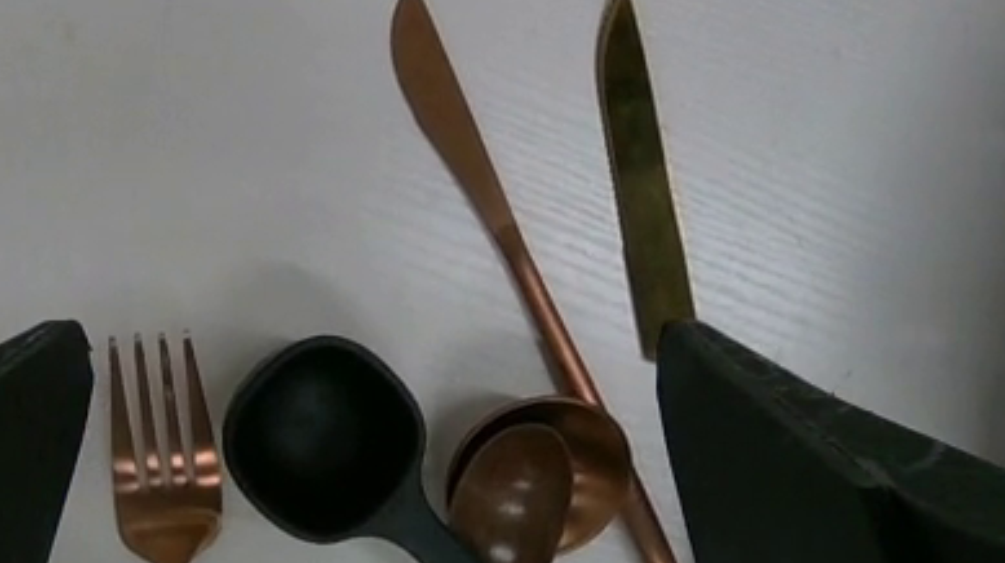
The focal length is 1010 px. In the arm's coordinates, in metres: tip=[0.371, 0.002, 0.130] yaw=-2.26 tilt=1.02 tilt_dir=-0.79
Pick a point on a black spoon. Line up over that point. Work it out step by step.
Black spoon: at (326, 432)
Spot straight below the gripper: (319, 347)
Offset right in the image ~ 0.002 m
Offset up in the image ~ -0.020 m
Image right, in the arm's axes = (cos(yaw), sin(yaw)) = (cos(-2.26), sin(-2.26)) = (-0.636, -0.772)
Image up, in the arm's axes = (-sin(yaw), cos(yaw)) = (0.772, -0.636)
Move = offset right * image right + offset up * image up = 0.002 * (-0.636, -0.772) + (-0.020) * (0.772, -0.636) = (-0.017, 0.011) m
Target = tip + move = (0.371, 0.002) + (-0.017, 0.011) = (0.354, 0.013) m
Length of the move = sqrt((-0.017)**2 + 0.011**2) = 0.02025 m
Lined up before moving (within 0.02 m)? 0.02025 >= 0.02, so no
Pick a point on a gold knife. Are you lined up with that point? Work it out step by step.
Gold knife: at (652, 246)
Spot straight below the gripper: (319, 347)
Offset right in the image ~ 0.094 m
Offset up in the image ~ 0.028 m
Image right, in the arm's axes = (cos(yaw), sin(yaw)) = (cos(-2.26), sin(-2.26)) = (-0.636, -0.772)
Image up, in the arm's axes = (-sin(yaw), cos(yaw)) = (0.772, -0.636)
Move = offset right * image right + offset up * image up = 0.094 * (-0.636, -0.772) + 0.028 * (0.772, -0.636) = (-0.038, -0.090) m
Target = tip + move = (0.371, 0.002) + (-0.038, -0.090) = (0.333, -0.088) m
Length of the move = sqrt((-0.038)**2 + (-0.090)**2) = 0.098 m
Lined up (within 0.02 m)? 0.098 >= 0.02, so no
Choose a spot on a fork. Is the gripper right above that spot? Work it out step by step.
Fork: at (166, 491)
Spot straight below the gripper: (319, 347)
Offset right in the image ~ -0.037 m
Offset up in the image ~ -0.036 m
Image right, in the arm's axes = (cos(yaw), sin(yaw)) = (cos(-2.26), sin(-2.26)) = (-0.636, -0.772)
Image up, in the arm's axes = (-sin(yaw), cos(yaw)) = (0.772, -0.636)
Move = offset right * image right + offset up * image up = -0.037 * (-0.636, -0.772) + (-0.036) * (0.772, -0.636) = (-0.004, 0.051) m
Target = tip + move = (0.371, 0.002) + (-0.004, 0.051) = (0.367, 0.053) m
Length of the move = sqrt((-0.004)**2 + 0.051**2) = 0.051 m
Lined up (within 0.02 m)? 0.051 >= 0.02, so no
